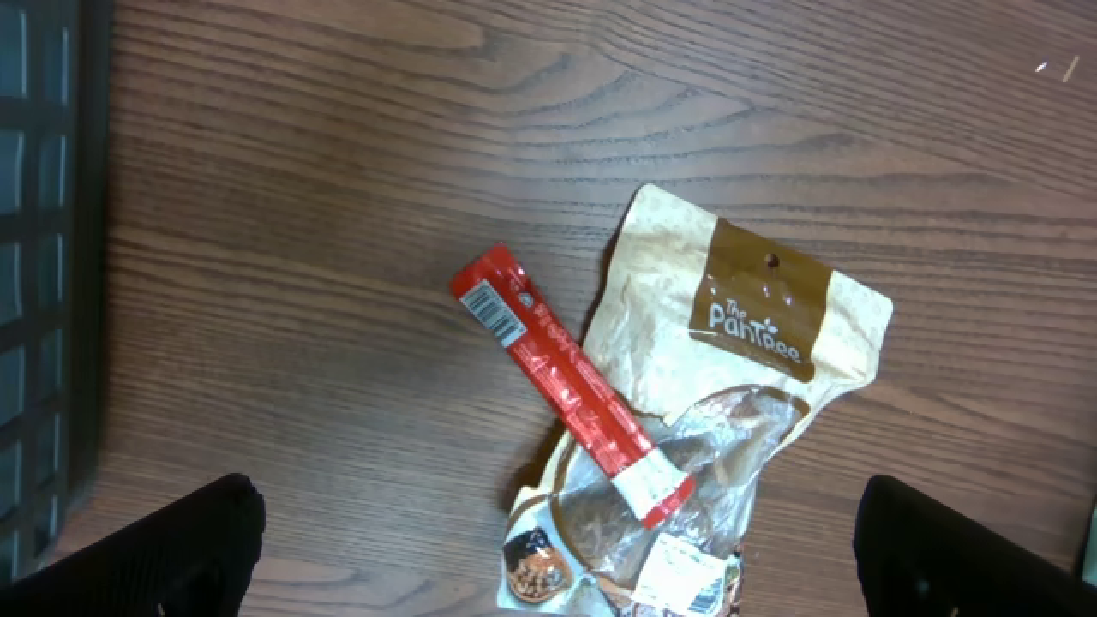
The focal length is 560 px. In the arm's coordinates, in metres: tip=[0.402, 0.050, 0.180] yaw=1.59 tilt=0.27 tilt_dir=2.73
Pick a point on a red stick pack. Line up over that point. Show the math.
Red stick pack: at (492, 288)
Going straight down, the gripper lands at: (507, 304)
Gap right in the image ≈ -0.006 m
Gap up in the image ≈ 0.007 m
Image right, in the arm's axes = (cos(yaw), sin(yaw)) = (cos(1.59), sin(1.59)) = (-0.019, 1.000)
Image up, in the arm's axes = (-sin(yaw), cos(yaw)) = (-1.000, -0.019)
Move = gap right · image right + gap up · image up = -0.006 · (-0.019, 1.000) + 0.007 · (-1.000, -0.019) = (-0.007, -0.006) m
Target = tip + move = (0.402, 0.050) + (-0.007, -0.006) = (0.395, 0.044) m
Length of the move = √((-0.007)² + (-0.006)²) = 0.009 m
Already lined up (within 0.02 m)? 0.009 < 0.02, so yes
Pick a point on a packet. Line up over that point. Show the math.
Packet: at (737, 331)
Going straight down, the gripper lands at: (507, 304)
Gap right in the image ≈ 0.108 m
Gap up in the image ≈ -0.011 m
Image right, in the arm's axes = (cos(yaw), sin(yaw)) = (cos(1.59), sin(1.59)) = (-0.019, 1.000)
Image up, in the arm's axes = (-sin(yaw), cos(yaw)) = (-1.000, -0.019)
Move = gap right · image right + gap up · image up = 0.108 · (-0.019, 1.000) + (-0.011) · (-1.000, -0.019) = (0.009, 0.108) m
Target = tip + move = (0.402, 0.050) + (0.009, 0.108) = (0.411, 0.158) m
Length of the move = √(0.009² + 0.108²) = 0.108 m
Already lined up (within 0.02 m)? 0.108 ≥ 0.02, so no
